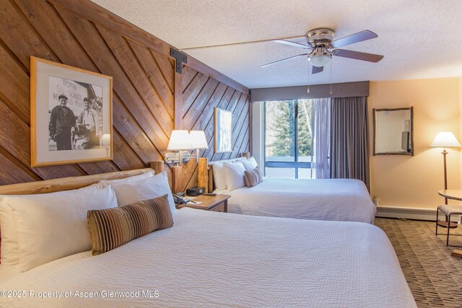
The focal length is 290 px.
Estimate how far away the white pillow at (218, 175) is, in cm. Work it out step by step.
Endpoints: (217, 161), (220, 189)
Actual span ≈ 40.5 cm
Span in the image = sqrt((220 - 217)^2 + (189 - 161)^2) = 28 px
Depth = focal length * actual span / span in the image = 290 * 40.5 / 28 = 419.5 cm
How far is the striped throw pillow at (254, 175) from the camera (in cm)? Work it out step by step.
Endpoints: (244, 180), (262, 174)
Actual span ≈ 27.7 cm
Span in the image = sqrt((262 - 244)^2 + (180 - 174)^2) = 19 px
Depth = focal length * actual span / span in the image = 290 * 27.7 / 19 = 422.8 cm
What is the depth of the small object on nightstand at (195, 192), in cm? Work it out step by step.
Endpoints: (185, 191), (205, 191)
Actual span ≈ 23.4 cm
Span in the image = 205 - 185 = 20 px
Depth = focal length * actual span / span in the image = 290 * 23.4 / 20 = 339.3 cm
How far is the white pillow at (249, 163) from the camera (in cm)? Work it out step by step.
Endpoints: (240, 161), (256, 161)
Actual span ≈ 26.8 cm
Span in the image = 256 - 240 = 16 px
Depth = focal length * actual span / span in the image = 290 * 26.8 / 16 = 485.8 cm
